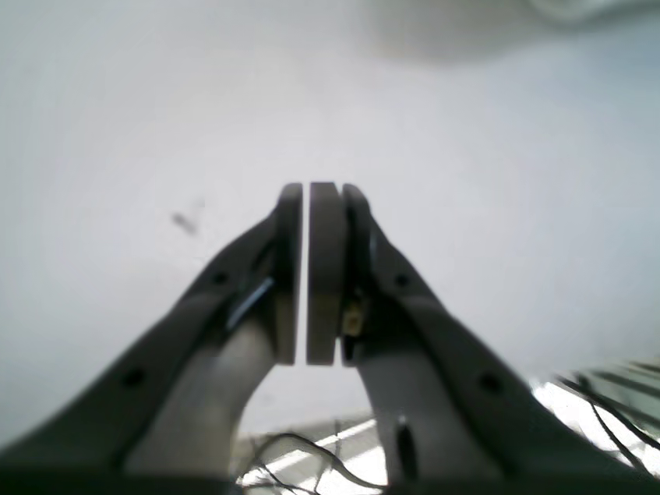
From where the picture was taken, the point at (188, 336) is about 70 millimeters away.
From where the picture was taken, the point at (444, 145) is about 178 millimeters away.
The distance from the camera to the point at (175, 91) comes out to 198 millimeters.
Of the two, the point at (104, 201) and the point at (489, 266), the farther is the point at (104, 201).
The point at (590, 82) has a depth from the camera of 171 millimeters.
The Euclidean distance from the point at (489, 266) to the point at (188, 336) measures 131 millimeters.
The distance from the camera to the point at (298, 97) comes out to 189 millimeters.
